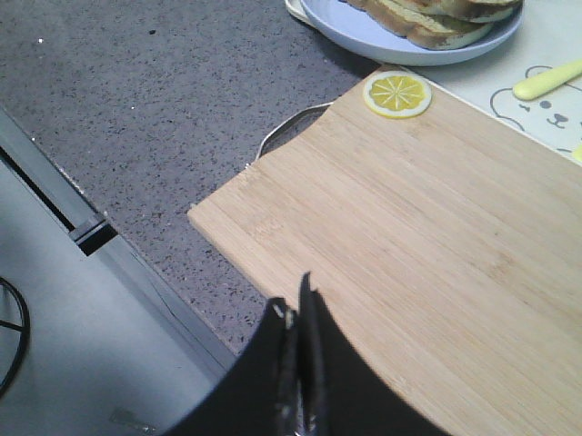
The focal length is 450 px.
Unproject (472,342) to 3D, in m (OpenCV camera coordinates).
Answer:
(0.110, 0.081, 0.270)

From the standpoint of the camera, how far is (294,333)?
0.304 feet

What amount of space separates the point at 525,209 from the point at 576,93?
0.534ft

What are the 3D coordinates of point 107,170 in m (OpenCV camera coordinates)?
(-0.151, -0.031, 0.377)

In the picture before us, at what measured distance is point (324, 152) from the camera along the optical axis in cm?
36.0

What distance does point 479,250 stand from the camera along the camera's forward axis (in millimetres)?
306

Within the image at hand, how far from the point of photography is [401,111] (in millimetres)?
377

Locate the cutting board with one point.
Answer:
(436, 228)

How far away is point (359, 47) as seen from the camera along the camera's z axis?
39.9 centimetres

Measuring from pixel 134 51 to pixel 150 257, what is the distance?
0.811 feet

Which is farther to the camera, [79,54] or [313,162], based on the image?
[79,54]

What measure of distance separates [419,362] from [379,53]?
0.260 meters

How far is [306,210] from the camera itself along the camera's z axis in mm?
328

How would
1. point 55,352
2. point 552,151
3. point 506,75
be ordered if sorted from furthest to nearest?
point 55,352 → point 506,75 → point 552,151

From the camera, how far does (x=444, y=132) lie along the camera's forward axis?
0.368 m

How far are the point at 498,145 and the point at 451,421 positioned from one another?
8.46 inches

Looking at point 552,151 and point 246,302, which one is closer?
point 246,302

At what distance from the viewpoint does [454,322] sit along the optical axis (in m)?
0.278
